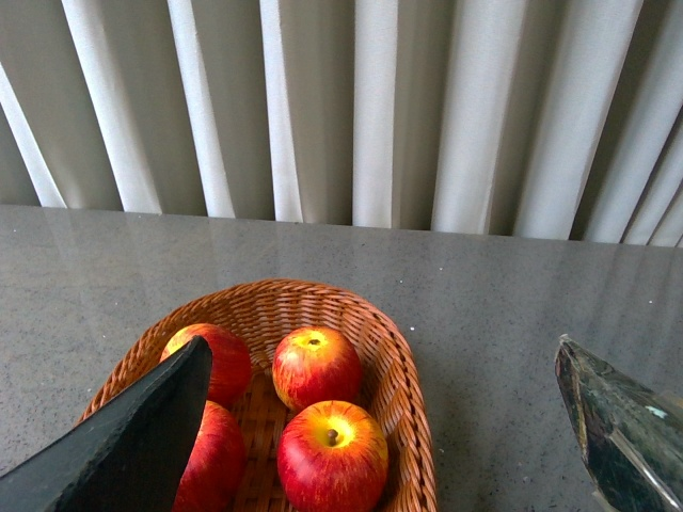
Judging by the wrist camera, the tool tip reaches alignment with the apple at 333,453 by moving down.
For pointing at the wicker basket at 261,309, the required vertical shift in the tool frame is down.
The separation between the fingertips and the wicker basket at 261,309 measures 34 cm.
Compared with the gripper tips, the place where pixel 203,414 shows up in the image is lower.
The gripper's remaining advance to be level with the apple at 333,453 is 8 cm.
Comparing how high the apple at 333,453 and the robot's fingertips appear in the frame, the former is lower.
